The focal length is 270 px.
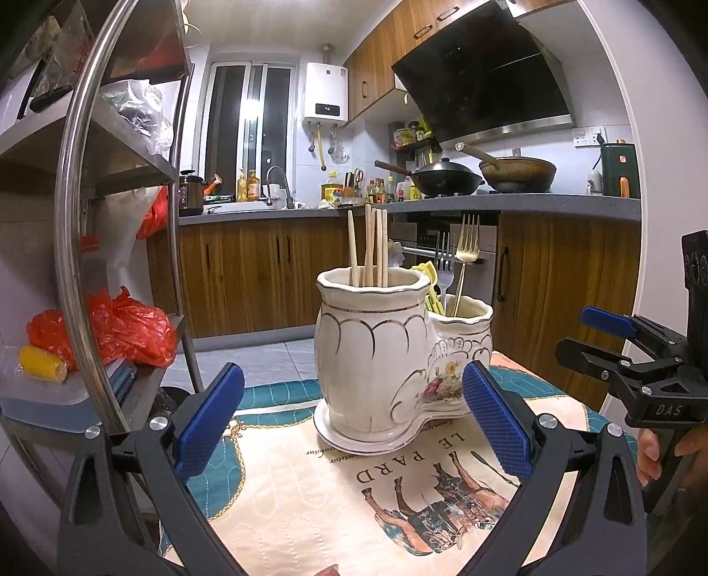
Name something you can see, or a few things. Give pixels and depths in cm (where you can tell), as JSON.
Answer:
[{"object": "steel shelf rack", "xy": [74, 266]}, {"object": "red bag", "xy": [128, 328], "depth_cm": 37.0}, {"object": "white ceramic holder", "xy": [376, 355], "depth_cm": 17.3}]

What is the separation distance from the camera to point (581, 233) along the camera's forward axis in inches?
16.93

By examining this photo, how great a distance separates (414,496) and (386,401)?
8.5 centimetres

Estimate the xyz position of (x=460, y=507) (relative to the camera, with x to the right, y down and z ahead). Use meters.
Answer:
(0.081, 0.160, 0.142)

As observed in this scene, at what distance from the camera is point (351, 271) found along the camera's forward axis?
0.236 metres

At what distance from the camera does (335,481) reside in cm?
17.8

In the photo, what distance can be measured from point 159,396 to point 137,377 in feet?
1.492

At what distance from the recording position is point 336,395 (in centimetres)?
19.4

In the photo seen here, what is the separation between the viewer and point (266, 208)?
1.790 meters

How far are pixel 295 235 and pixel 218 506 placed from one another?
147.0 centimetres

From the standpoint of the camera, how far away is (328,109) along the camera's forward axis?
1762mm

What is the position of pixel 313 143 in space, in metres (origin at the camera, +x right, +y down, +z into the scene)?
(-0.298, -1.167, 1.935)

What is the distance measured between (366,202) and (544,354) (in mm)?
1592

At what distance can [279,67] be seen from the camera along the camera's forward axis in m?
1.765

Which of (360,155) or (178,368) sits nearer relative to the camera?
(178,368)

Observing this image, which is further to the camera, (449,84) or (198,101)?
(198,101)

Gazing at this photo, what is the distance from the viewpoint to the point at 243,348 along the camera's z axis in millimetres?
1519

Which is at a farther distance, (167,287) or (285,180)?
(285,180)
